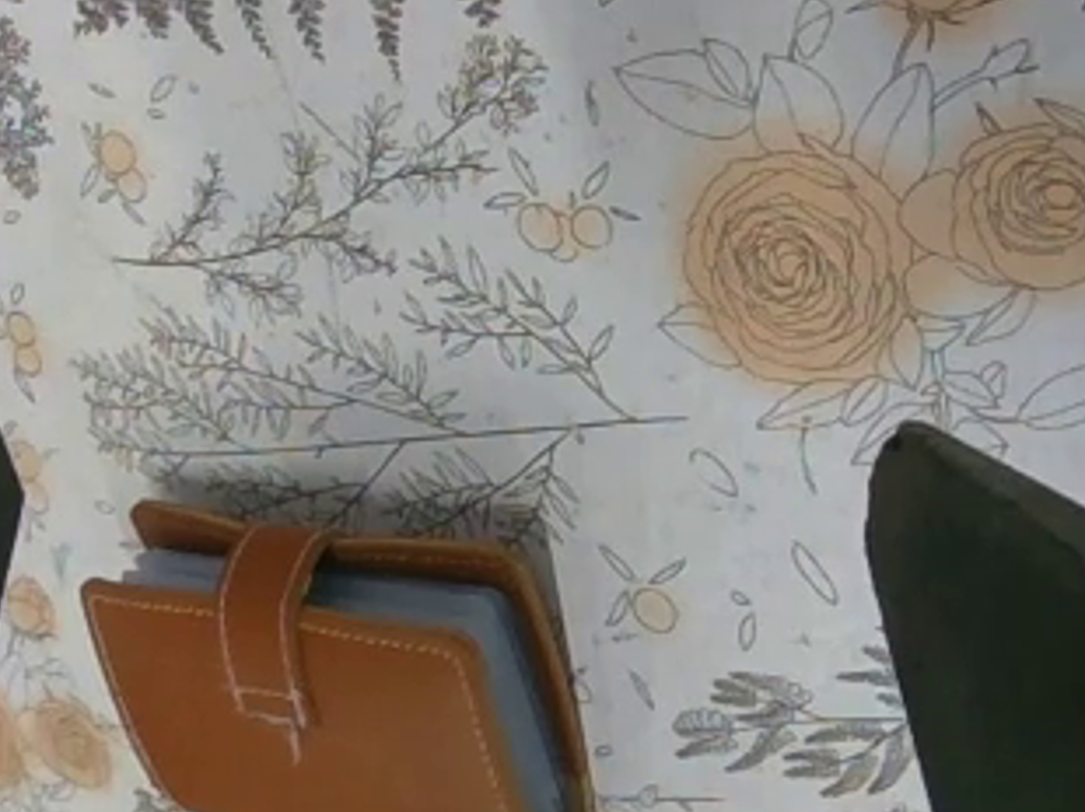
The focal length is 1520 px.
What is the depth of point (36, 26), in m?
0.33
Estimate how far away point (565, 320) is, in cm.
28.1
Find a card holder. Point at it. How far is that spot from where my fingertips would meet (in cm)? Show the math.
Where the fingertips would meet: pixel (433, 452), depth ≈ 14.9 cm
Card holder: pixel (309, 719), depth ≈ 30.2 cm
Ahead = object depth − fingertip depth = 30.2 − 14.9 = 15.3 cm
Right of the fingertips ≈ -2.5 cm
Down from the fingertips ≈ 7.2 cm
Total distance = √(ahead² + right² + down²) = √(15.3² + (-2.5)² + 7.2²) = 17.1 cm
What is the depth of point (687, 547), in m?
0.28
